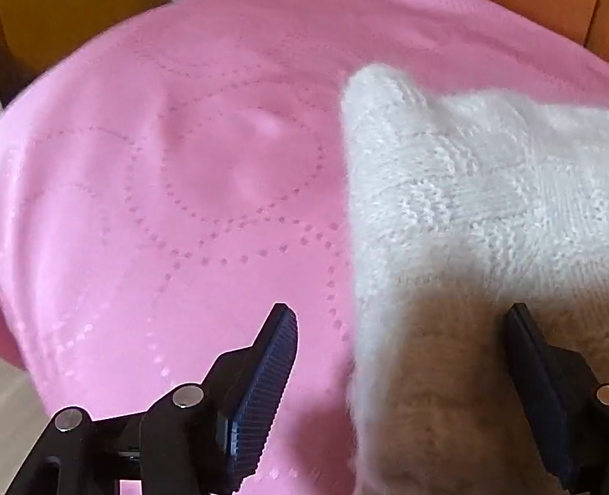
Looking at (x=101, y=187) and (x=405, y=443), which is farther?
(x=101, y=187)

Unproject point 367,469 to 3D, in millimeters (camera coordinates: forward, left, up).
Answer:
(73, -10, -41)

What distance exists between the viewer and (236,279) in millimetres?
178

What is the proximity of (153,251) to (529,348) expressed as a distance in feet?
0.53

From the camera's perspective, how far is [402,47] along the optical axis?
0.35 metres

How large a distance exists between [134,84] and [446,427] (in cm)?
28.7

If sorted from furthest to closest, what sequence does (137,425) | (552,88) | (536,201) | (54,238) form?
(552,88) > (54,238) > (536,201) > (137,425)

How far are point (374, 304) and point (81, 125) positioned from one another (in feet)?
0.81

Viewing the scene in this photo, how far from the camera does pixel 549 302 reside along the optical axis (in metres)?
0.09

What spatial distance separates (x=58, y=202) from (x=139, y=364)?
0.375 feet

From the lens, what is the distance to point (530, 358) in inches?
3.02

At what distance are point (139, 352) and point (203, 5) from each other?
0.34 metres

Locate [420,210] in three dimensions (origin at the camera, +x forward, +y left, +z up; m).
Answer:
(0.097, -0.027, 0.008)

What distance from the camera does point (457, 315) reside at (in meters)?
0.09

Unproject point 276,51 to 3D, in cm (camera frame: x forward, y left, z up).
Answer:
(31.6, 2.7, 15.2)

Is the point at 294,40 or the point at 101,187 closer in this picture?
the point at 101,187

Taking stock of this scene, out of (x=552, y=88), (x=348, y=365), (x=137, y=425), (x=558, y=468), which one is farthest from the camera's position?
(x=552, y=88)

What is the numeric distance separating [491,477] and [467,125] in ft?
0.33

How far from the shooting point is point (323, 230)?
0.19 m

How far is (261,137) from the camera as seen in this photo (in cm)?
24.0

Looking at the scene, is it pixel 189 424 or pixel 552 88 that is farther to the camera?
pixel 552 88

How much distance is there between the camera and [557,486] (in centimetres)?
6.8

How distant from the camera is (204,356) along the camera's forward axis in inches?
6.21
